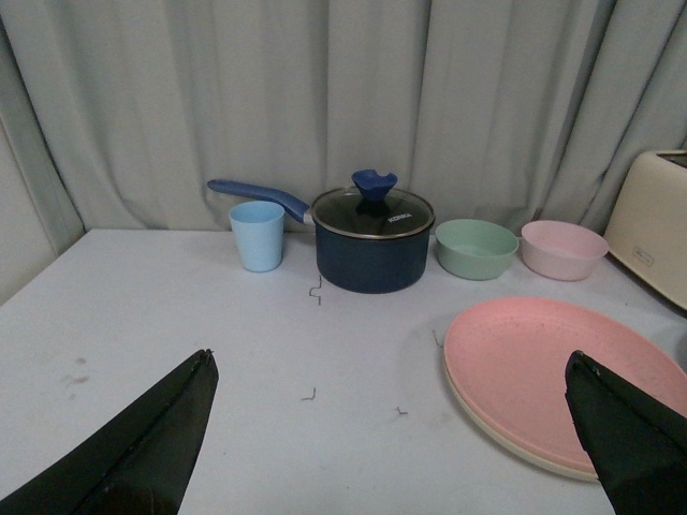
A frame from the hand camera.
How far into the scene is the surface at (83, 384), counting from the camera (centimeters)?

43.3 centimeters

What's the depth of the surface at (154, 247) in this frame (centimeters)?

67.2 centimeters

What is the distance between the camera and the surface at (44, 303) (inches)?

21.6 inches

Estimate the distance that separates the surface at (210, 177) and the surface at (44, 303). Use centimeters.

27.9 centimeters

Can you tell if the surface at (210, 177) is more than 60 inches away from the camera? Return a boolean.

False

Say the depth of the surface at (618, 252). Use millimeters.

643 millimeters

